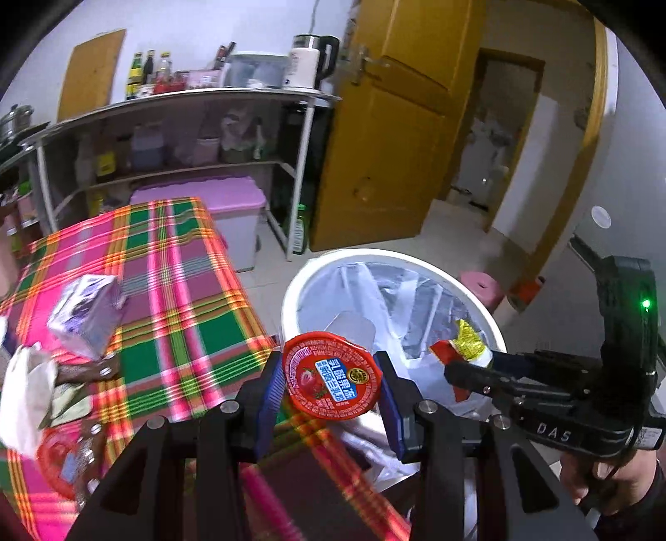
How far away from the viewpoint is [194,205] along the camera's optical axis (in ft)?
1.163

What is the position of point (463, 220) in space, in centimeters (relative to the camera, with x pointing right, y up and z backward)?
(131.1, 69.4, -221.9)

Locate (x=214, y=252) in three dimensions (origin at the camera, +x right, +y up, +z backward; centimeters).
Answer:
(-13.6, 4.5, -27.7)

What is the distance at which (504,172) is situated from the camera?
2.612 meters

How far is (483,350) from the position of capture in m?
0.159

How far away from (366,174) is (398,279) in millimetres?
902

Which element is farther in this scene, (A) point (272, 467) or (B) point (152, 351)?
(B) point (152, 351)

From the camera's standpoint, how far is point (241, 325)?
209 mm

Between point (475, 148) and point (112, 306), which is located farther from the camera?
point (475, 148)

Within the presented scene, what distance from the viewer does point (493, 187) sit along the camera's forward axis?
9.302 feet

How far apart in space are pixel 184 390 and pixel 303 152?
886mm

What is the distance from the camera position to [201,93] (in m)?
0.533

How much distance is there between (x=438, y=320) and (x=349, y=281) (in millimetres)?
138

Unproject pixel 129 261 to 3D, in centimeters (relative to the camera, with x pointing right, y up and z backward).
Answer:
(-24.1, 3.6, -23.6)

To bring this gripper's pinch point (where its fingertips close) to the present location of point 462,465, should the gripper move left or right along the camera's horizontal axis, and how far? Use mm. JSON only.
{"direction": "right", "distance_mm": 34}

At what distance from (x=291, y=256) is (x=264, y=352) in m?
0.990

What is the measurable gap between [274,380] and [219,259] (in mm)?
219

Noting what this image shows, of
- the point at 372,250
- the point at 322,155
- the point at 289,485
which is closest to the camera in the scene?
the point at 289,485

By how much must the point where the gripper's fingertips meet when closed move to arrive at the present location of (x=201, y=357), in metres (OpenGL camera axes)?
(-0.100, -0.017, -0.047)

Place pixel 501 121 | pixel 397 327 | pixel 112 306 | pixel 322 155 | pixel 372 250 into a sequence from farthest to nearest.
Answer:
pixel 501 121, pixel 322 155, pixel 397 327, pixel 372 250, pixel 112 306

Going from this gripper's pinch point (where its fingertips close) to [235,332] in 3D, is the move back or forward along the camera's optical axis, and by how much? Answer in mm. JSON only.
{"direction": "forward", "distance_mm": 71}

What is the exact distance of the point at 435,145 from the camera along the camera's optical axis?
1.175 m

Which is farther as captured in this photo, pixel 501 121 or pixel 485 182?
pixel 485 182

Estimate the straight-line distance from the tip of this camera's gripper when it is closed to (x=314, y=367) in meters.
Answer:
0.030

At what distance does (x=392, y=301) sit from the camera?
14.04 inches

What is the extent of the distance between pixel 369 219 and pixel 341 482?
4.170 ft

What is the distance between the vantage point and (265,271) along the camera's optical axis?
1073 mm
